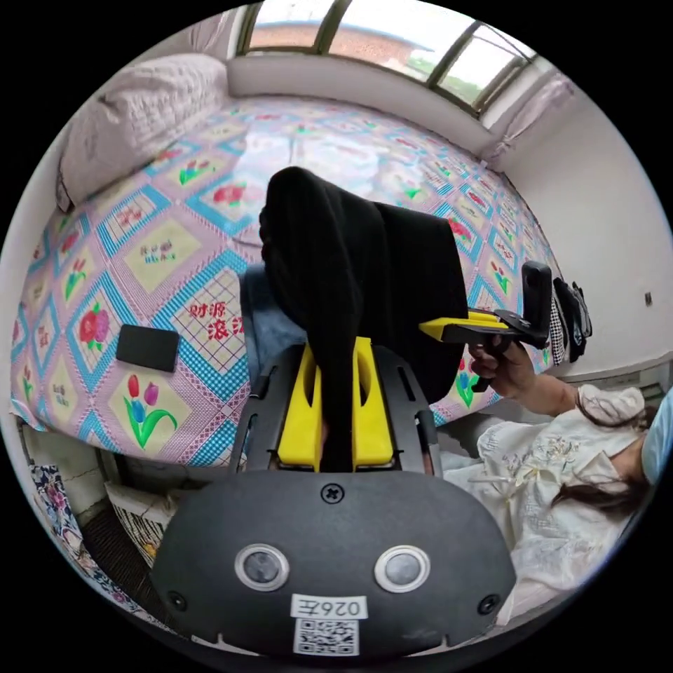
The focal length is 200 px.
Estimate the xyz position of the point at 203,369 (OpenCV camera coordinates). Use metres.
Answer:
(-0.198, 0.038, 0.246)

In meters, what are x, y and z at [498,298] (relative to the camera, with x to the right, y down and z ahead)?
(0.500, -0.140, 0.495)

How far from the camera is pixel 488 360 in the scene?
0.726 feet

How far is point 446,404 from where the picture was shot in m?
0.365

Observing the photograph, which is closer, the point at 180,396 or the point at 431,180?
the point at 180,396

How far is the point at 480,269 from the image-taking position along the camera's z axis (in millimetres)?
500

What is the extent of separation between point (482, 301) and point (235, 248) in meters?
0.620

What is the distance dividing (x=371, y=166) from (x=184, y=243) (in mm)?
589

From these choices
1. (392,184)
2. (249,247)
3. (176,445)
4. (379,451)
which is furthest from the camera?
(392,184)

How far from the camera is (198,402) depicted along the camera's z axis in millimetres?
235

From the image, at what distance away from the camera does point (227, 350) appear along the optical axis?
260 millimetres

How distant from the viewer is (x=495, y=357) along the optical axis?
0.219 metres

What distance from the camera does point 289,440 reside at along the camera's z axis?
6.7cm

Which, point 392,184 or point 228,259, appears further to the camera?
point 392,184

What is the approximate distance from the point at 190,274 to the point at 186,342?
0.393 ft

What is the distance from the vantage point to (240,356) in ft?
0.865

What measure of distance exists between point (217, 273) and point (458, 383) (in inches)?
20.11

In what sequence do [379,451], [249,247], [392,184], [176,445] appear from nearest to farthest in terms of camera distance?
[379,451], [176,445], [249,247], [392,184]

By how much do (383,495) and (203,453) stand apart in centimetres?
30.2

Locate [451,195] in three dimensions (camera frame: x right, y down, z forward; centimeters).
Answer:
(44.4, -58.6, 57.3)

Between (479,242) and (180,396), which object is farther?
(479,242)

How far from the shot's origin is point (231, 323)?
0.270 metres

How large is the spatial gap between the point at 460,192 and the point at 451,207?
0.210m
